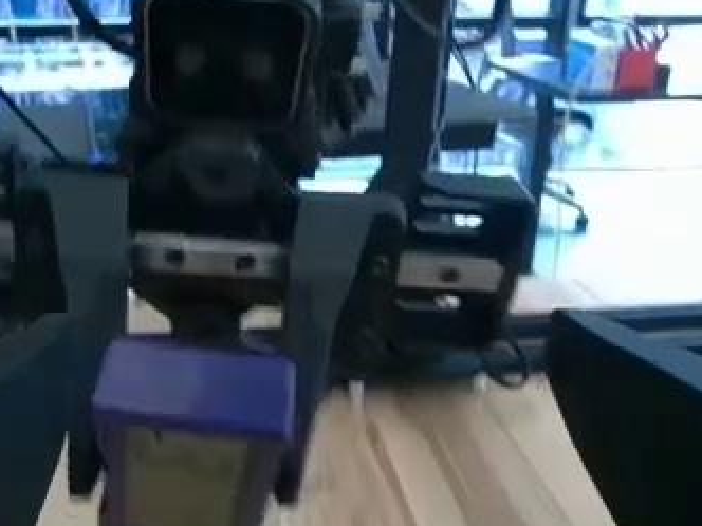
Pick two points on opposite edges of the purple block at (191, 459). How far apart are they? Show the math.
True span ≈ 3.2 cm
Edges: (99, 446), (275, 472)
Span in pixels = √((275 − 99)² + (472 − 446)²) = 178 px
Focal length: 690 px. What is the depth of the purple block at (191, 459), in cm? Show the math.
Depth = focal length × true span ÷ span in pixels = 690 × 3.2 ÷ 178 = 12.4 cm
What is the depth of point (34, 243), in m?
0.182
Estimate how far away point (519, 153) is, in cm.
274.8
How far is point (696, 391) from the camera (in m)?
0.076
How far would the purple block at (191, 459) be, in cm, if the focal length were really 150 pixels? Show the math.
Depth = focal length × true span ÷ span in pixels = 150 × 3.2 ÷ 178 = 2.7 cm
